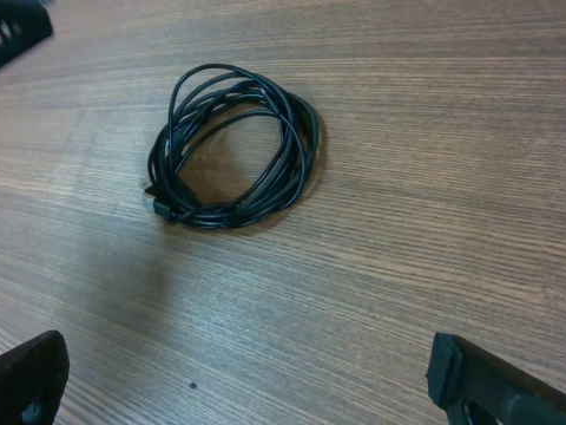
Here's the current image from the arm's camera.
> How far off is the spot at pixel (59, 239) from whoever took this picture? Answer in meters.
0.331 m.
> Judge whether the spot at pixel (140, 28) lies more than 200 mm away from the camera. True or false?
True.
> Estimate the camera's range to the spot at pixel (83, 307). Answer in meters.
0.295 m.
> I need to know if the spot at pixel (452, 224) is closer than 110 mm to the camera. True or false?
False.
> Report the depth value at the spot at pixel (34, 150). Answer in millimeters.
390 mm.
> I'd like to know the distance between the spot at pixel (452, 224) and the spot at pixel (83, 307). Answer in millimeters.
274 mm.
